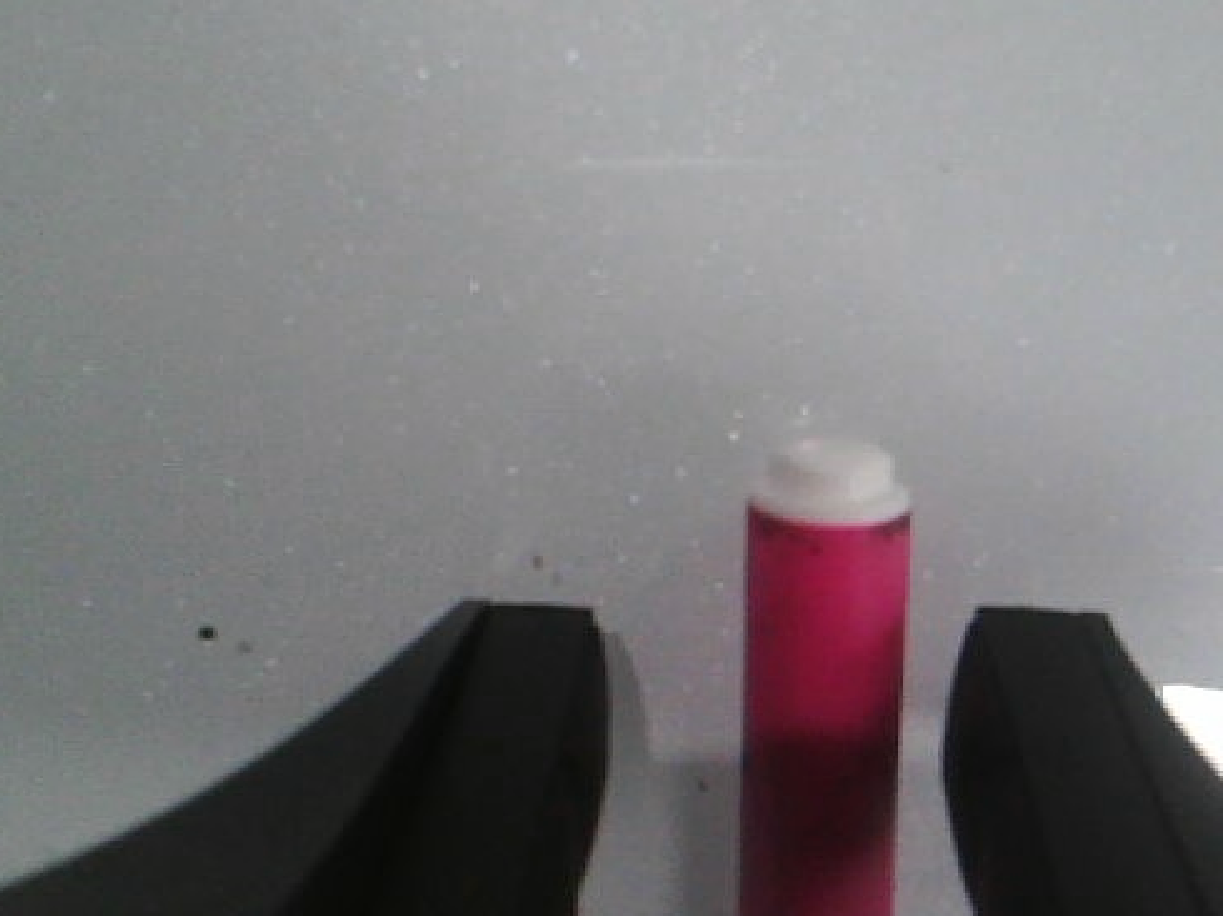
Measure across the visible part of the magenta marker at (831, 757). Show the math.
Physical span ≈ 1.5 cm
Opposite edges: (745, 755), (895, 759)
Span in the image = sqrt((895 - 745)^2 + (759 - 755)^2) = 150 px
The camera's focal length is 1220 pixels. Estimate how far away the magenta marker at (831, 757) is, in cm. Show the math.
Distance from the camera = focal length * physical span / span in the image = 1220 * 1.5 / 150 = 12.2 cm
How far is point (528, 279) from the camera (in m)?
0.123
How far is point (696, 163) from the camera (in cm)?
12.1
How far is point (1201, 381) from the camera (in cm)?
12.5
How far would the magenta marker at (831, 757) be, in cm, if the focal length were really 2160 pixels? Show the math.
Distance from the camera = focal length * physical span / span in the image = 2160 * 1.5 / 150 = 21.6 cm
